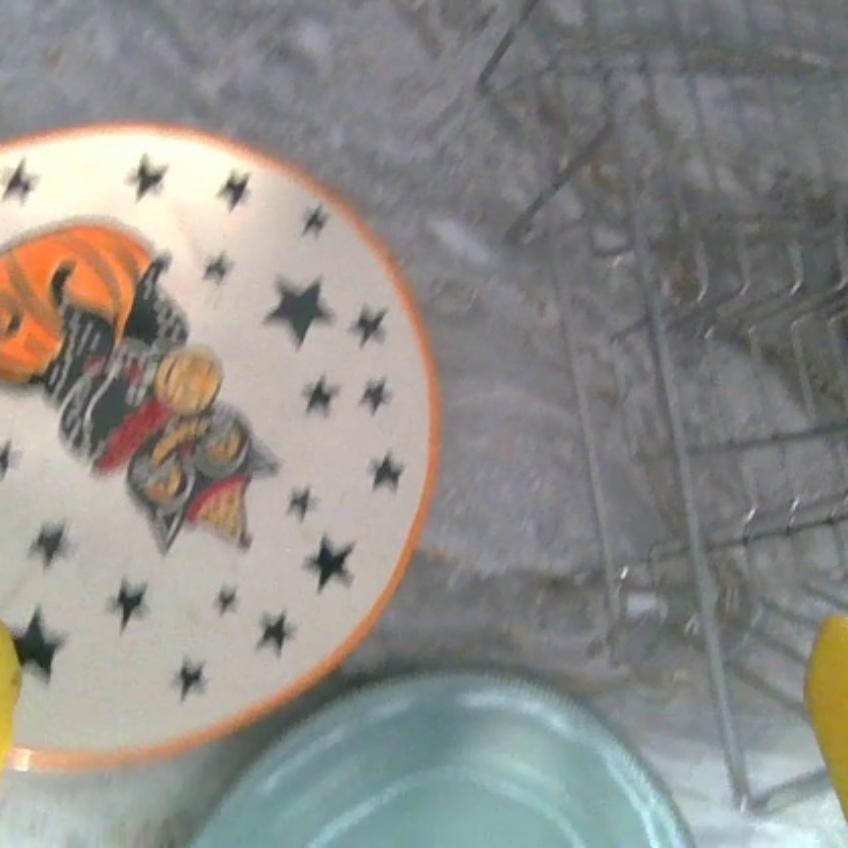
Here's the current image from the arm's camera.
Going 40 centimetres along the direction the fingers point: short of the cream plate at (100, 434) still?
no
Camera view: the cream plate at (100, 434) left or right of the gripper?
left
